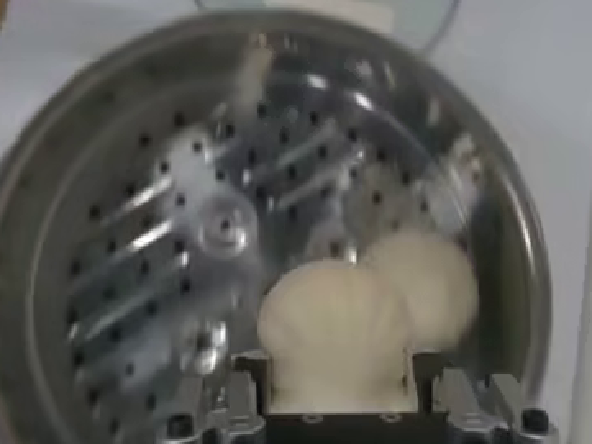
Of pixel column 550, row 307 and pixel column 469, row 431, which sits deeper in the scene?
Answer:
Pixel column 550, row 307.
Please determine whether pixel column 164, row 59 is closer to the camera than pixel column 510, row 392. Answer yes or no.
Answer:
No.
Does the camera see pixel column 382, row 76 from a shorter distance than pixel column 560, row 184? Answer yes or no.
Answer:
Yes.
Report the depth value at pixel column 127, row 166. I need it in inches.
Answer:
13.4 inches.
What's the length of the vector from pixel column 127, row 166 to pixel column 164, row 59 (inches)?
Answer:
3.0 inches.
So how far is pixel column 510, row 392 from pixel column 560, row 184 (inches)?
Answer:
16.8 inches.
